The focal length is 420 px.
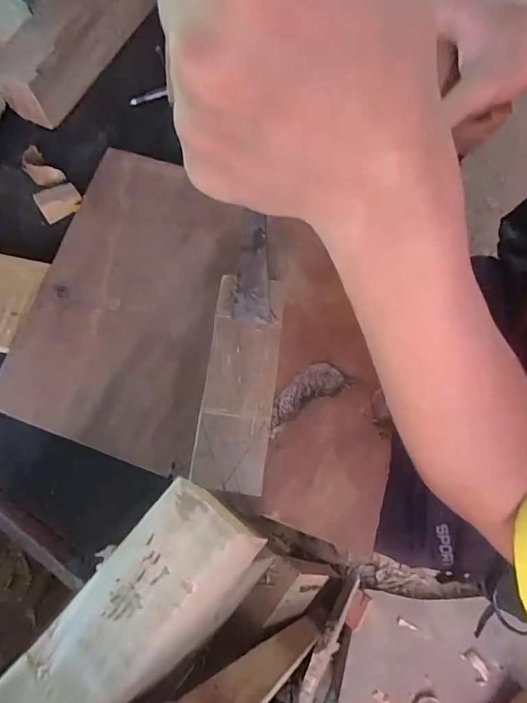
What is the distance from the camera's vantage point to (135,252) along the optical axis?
1.021 ft

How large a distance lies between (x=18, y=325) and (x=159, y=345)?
0.102 m

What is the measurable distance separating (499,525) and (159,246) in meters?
0.278

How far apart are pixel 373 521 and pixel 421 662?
806 millimetres

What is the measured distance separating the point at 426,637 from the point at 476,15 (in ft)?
3.211

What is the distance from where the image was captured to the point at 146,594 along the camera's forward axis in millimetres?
162

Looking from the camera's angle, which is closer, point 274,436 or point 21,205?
point 274,436

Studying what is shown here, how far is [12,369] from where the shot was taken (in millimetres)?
277

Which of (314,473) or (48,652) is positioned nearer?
(48,652)

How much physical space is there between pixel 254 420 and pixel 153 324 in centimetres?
10.5

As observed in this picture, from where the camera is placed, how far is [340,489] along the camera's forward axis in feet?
0.843

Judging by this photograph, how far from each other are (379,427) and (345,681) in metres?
0.774

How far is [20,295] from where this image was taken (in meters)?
0.302

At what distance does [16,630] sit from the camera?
84.1 centimetres

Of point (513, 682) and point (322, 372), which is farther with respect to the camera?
point (513, 682)

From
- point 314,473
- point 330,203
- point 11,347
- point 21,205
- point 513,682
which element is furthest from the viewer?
point 513,682

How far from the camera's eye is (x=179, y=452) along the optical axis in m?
0.260

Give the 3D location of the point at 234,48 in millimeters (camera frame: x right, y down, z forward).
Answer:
(-7, -74, 110)

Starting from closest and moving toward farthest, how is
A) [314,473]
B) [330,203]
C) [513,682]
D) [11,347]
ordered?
[330,203] < [314,473] < [11,347] < [513,682]

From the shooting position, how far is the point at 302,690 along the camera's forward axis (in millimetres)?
598

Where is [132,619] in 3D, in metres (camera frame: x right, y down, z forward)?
(-0.052, 0.107, 0.158)

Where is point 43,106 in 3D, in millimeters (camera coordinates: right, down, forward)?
(-177, -195, 352)

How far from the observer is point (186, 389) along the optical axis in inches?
10.75
